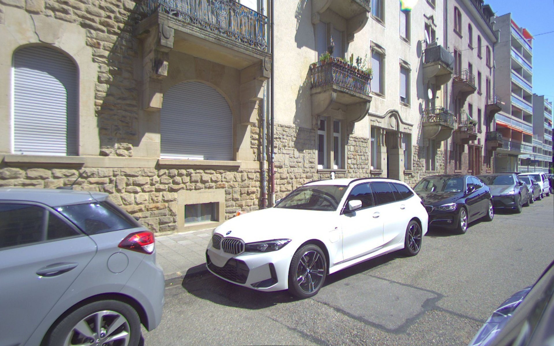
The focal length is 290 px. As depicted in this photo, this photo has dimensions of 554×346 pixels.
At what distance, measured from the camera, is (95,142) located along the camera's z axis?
19.4 ft

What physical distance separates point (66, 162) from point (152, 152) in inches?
65.4

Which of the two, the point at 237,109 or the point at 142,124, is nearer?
the point at 142,124

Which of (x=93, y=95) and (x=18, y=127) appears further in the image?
(x=93, y=95)

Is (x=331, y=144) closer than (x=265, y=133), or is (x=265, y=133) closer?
(x=265, y=133)

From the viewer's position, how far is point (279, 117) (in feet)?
30.9

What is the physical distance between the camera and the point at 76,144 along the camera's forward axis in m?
5.87

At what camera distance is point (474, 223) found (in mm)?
8556

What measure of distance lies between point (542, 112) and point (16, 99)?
331 feet

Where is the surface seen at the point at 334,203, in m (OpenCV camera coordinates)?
(1.01, 0.53, 4.74)

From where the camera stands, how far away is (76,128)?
5890 millimetres

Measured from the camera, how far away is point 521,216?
9691 millimetres

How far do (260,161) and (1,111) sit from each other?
5829 millimetres

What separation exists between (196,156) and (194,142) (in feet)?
1.25

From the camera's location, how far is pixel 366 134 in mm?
13050

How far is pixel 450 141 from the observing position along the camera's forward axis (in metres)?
20.9

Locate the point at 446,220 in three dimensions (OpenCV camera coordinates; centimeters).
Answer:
(433, 121, 715)

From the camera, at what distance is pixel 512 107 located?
34.8 m

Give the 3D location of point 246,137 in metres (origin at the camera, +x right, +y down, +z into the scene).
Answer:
(-0.79, -0.91, 8.50)

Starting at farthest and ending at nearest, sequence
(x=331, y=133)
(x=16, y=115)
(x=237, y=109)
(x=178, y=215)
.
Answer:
(x=331, y=133), (x=237, y=109), (x=178, y=215), (x=16, y=115)

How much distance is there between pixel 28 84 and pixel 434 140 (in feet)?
68.0

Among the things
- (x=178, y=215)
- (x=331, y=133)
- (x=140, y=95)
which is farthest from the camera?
(x=331, y=133)

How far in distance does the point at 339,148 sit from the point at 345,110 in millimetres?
1541
